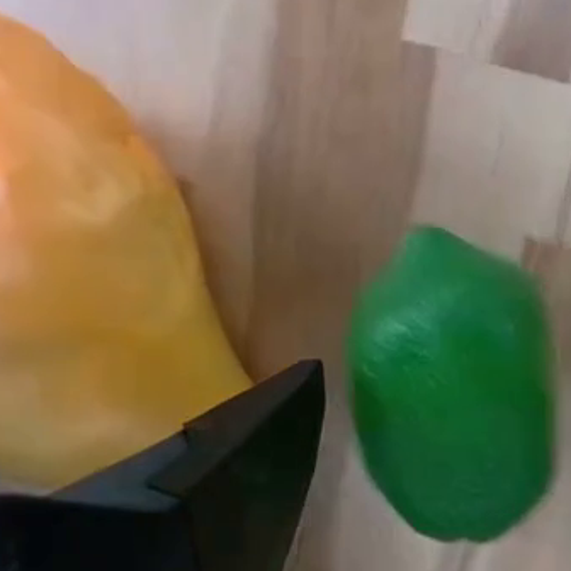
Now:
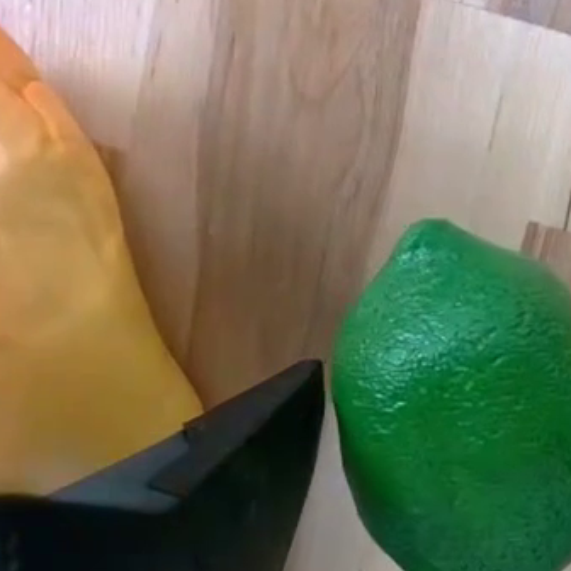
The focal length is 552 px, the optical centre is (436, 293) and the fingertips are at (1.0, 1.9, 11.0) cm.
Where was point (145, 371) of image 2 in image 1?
[214, 359]
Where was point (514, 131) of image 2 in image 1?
[514, 161]
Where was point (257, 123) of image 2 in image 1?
[302, 158]
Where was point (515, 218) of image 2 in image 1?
[516, 232]
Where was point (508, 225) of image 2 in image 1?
[510, 238]
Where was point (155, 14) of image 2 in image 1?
[220, 76]
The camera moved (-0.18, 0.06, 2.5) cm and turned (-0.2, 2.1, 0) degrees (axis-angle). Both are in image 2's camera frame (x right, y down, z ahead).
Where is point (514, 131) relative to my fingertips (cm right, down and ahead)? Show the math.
Match in image 1: (514, 161)
Lens distortion: small
With the camera's turn undone = (514, 161) rotated by (0.2, -2.1, 0) degrees = (494, 160)
Disparity in y = 160 − 131 = 29 px
Pixels from centre = 160 − 293 = -133 px
Depth = (focal length × move down − pixels from centre × move ahead) / disparity = (552 × 0.06 − (-133) × 2.5) / 29 = (33.12 − (-332.5)) / 29 = 365.62 / 29 = 12.6 cm
Right of the camera = (x − centre x) × depth / focal length = (514 − 436) × 12.6 / 552 = 1.8 cm
Down from the camera = (y − centre y) × depth / focal length = (131 − 293) × 12.6 / 552 = -3.7 cm
Offset = (right, down, depth) − fingertips = (1.8, -3.7, 12.6) − (1.0, 1.9, 11.0) = (0.8, -5.6, 1.6) cm
Would closing now pinch that exact spot? no
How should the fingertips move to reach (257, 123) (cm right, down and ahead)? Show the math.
Match in image 1: (302, 158)
Lens distortion: small
With the camera's turn undone = (302, 158) rotated by (0.2, -2.1, 0) degrees = (280, 155)
Disparity in y = 155 − 123 = 32 px
Pixels from centre = 155 − 293 = -138 px
Depth = (focal length × move down − pixels from centre × move ahead) / disparity = (552 × 0.06 − (-138) × 2.5) / 32 = (33.12 − (-345)) / 32 = 378.12 / 32 = 11.8 cm
Right of the camera = (x − centre x) × depth / focal length = (257 − 436) × 11.8 / 552 = -3.8 cm
Down from the camera = (y − centre y) × depth / focal length = (123 − 293) × 11.8 / 552 = -3.6 cm
Offset = (right, down, depth) − fingertips = (-3.8, -3.6, 11.8) − (1.0, 1.9, 11.0) = (-4.8, -5.5, 0.8) cm
Would closing now pinch that exact spot? no
